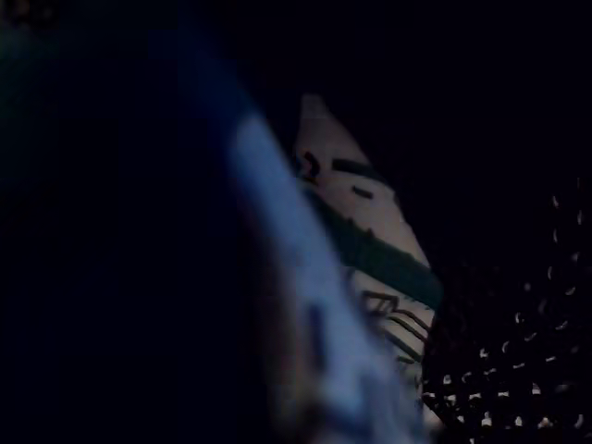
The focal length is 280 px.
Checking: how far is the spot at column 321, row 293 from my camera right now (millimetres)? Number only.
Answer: 52
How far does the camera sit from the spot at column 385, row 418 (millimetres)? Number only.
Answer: 49
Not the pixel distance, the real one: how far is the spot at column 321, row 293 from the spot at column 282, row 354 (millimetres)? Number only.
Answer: 13
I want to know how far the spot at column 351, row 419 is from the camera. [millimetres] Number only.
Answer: 45
